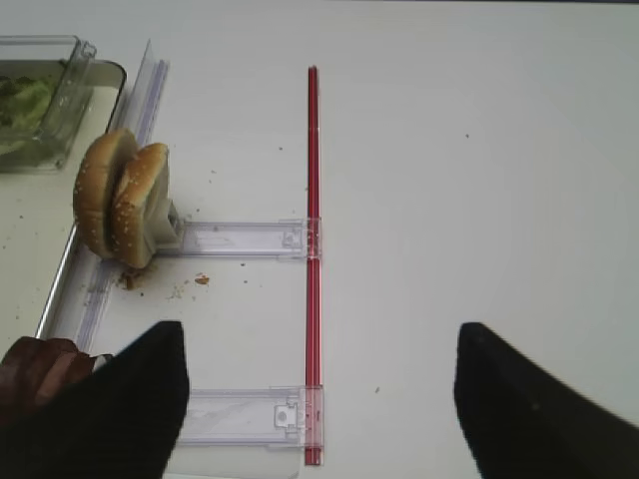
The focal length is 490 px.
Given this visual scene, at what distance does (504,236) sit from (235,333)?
0.238m

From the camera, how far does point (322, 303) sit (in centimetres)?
37.5

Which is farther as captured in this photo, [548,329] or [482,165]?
[482,165]

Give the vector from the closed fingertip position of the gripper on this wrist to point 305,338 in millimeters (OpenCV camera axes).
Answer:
(-12, 51, 239)

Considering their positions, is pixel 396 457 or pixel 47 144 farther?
pixel 47 144

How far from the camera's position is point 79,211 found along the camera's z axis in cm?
32.4

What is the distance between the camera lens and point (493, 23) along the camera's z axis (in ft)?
1.975

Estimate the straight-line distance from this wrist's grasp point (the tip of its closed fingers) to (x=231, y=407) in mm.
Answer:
234

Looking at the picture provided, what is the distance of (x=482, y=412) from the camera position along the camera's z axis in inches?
4.02

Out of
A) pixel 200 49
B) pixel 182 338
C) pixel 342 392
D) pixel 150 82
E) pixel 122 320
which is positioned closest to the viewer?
pixel 182 338

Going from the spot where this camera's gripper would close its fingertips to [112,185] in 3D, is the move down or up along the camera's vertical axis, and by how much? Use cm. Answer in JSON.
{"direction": "up", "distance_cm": 6.0}

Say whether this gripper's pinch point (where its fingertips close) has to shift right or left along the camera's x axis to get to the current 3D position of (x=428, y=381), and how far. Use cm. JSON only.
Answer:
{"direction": "right", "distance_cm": 7.5}

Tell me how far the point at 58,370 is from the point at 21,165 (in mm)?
244

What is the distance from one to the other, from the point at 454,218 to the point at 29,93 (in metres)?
0.419

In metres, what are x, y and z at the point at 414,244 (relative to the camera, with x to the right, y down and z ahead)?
(0.078, 0.017, 0.409)

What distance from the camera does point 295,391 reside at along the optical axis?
1.098 ft

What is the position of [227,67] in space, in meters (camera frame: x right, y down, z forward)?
(-0.105, -0.173, 0.539)

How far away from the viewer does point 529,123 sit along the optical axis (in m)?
0.500

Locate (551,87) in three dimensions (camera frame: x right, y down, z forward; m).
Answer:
(0.249, -0.149, 0.534)

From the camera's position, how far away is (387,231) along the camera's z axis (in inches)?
16.42

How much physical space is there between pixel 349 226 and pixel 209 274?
124 mm

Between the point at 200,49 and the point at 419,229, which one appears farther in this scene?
the point at 200,49

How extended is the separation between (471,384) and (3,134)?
0.470 meters

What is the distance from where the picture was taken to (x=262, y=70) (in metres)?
0.538

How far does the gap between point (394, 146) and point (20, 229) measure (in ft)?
1.107

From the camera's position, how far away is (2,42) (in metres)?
0.486

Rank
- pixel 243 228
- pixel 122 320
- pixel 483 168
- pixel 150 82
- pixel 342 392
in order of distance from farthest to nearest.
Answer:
pixel 150 82 → pixel 483 168 → pixel 243 228 → pixel 122 320 → pixel 342 392
